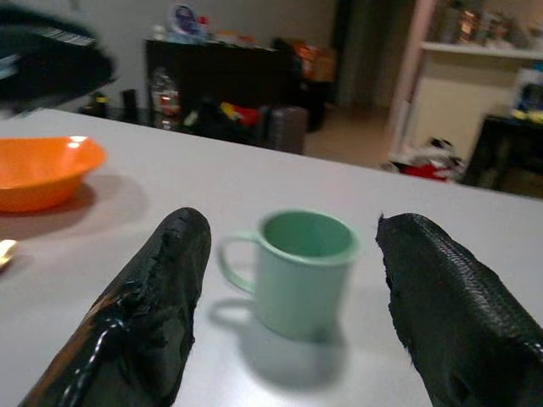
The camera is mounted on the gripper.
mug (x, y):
x=301, y=270
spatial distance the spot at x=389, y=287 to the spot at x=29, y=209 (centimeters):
43.9
